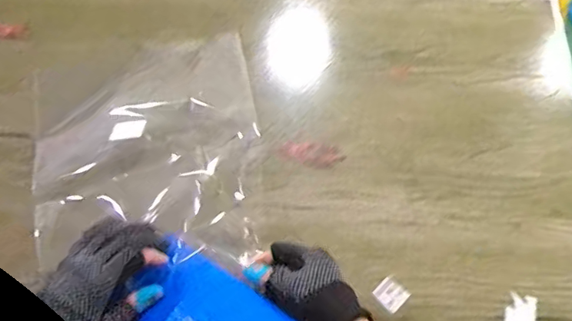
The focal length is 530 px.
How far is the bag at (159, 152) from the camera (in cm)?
58.1
